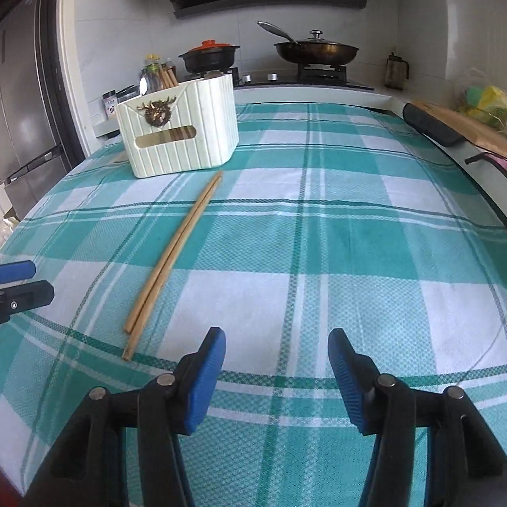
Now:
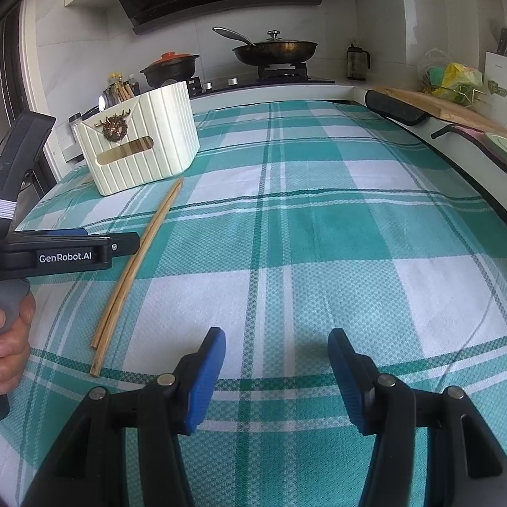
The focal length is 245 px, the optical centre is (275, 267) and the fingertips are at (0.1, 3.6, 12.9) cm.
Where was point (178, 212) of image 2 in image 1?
[218, 206]
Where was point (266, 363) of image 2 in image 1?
[300, 363]
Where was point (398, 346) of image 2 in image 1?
[416, 361]
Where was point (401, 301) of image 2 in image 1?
[422, 320]
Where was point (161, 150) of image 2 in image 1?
[203, 140]
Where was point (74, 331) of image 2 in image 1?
[105, 312]
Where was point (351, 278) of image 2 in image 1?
[381, 294]
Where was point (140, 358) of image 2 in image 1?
[176, 347]
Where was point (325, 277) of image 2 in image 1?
[358, 290]
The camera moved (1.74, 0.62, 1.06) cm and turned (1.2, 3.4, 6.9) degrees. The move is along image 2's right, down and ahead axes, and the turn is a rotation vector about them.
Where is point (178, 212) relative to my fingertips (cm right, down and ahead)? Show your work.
Match in image 1: (218, 206)
Lens distortion: too large to triangulate
Depth ≈ 22.5 cm
Right of the camera ≈ -9.6 cm
Down from the camera ≈ -5.5 cm
From the fingertips = (right, down, depth) - fingertips = (-9.6, -5.5, 22.5) - (0.1, 3.6, 12.9) = (-9.7, -9.1, 9.6) cm
Would the fingertips close on that exact spot? no
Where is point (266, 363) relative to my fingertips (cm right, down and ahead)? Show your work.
Match in image 1: (300, 363)
Lens distortion: too large to triangulate
Depth ≈ 11.9 cm
Right of the camera ≈ -0.5 cm
Down from the camera ≈ 4.9 cm
From the fingertips = (right, down, depth) - fingertips = (-0.5, 4.9, 11.9) - (0.1, 3.6, 12.9) = (-0.6, 1.3, -1.0) cm
Would the fingertips close on that exact spot? yes
